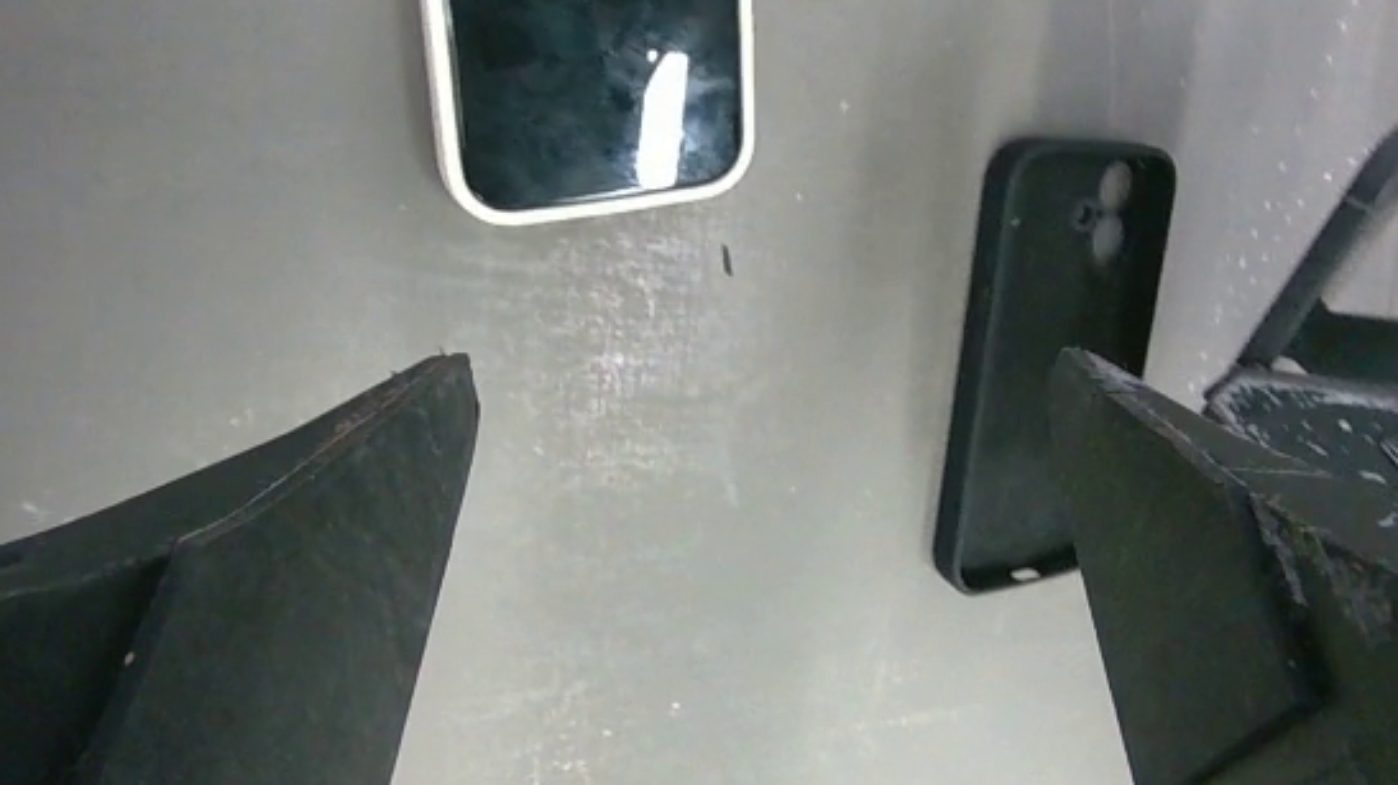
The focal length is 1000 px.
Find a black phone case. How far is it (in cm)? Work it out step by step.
Pixel: (1041, 300)
Endpoints: (1022, 582), (1085, 141)
Size in the image = √((1085 - 1022)² + (582 - 141)²) = 445 px
Physical size ≈ 15.3 cm
Distance from the camera = focal length · physical size / size in the image = 1000 · 15.3 / 445 = 34.4 cm
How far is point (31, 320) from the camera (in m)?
0.193
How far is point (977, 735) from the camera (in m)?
0.363
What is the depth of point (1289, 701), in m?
0.081
